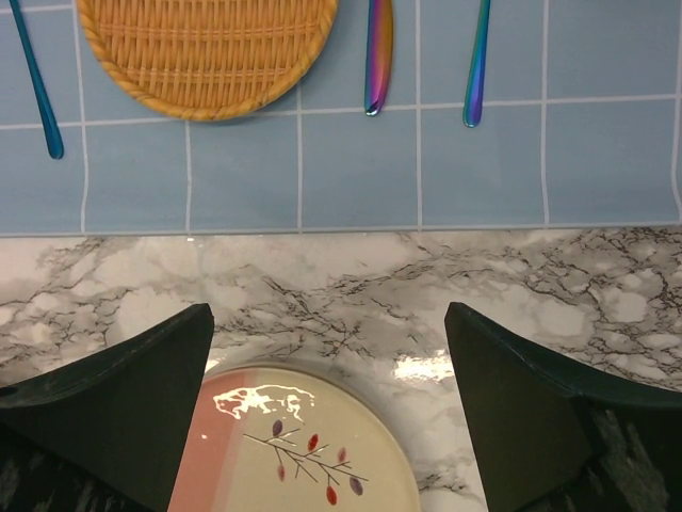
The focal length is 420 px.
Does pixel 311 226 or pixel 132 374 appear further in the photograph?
pixel 311 226

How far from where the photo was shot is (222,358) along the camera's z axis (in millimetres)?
316

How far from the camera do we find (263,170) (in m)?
0.30

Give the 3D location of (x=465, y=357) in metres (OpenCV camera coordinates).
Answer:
(0.037, 0.030, 0.126)

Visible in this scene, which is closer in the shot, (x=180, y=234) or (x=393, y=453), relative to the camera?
(x=393, y=453)

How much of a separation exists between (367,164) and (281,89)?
0.07 metres

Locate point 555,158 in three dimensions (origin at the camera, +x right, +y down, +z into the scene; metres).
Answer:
(0.140, -0.066, 0.275)

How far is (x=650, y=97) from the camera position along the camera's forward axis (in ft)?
0.87

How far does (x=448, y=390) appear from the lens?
30.0 centimetres

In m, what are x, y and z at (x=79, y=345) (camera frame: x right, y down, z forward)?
(-0.209, 0.069, 0.328)

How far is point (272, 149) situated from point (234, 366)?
16.2 centimetres

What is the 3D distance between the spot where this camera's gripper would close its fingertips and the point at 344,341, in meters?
0.16

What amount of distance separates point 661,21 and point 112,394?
353 mm

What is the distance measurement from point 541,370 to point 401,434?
0.812ft

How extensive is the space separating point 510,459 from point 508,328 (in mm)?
214

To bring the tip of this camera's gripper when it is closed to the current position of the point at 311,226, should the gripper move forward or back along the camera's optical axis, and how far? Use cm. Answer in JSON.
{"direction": "forward", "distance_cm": 14.6}

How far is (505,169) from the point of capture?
0.28 meters

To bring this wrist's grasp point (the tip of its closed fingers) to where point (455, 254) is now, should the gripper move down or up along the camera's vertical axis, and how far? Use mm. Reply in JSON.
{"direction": "up", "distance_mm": 22}

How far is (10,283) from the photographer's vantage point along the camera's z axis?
1.080ft

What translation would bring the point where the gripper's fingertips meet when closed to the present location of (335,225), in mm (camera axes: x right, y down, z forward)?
(0, -42, 144)

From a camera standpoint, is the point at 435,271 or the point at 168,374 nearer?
the point at 168,374

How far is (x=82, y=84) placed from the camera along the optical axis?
0.31m

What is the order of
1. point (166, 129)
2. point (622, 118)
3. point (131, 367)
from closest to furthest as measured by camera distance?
point (131, 367) → point (622, 118) → point (166, 129)

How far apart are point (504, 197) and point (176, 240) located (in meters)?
0.24

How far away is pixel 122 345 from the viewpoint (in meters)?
0.10

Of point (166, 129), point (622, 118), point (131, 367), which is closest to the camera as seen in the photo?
point (131, 367)

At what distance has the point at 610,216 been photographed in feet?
0.90
